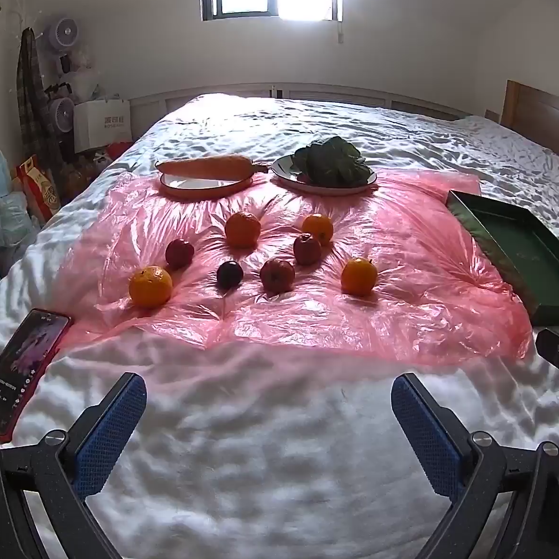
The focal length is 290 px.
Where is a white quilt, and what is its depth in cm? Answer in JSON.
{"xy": [265, 466], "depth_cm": 15.5}
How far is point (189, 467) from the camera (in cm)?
15.8
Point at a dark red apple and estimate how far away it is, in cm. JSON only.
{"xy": [276, 276], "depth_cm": 27.5}
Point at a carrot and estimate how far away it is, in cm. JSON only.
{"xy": [223, 166], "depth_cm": 47.2}
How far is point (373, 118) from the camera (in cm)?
100.8
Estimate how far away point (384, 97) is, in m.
1.657
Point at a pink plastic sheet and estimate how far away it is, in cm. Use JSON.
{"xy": [440, 303], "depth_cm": 24.8}
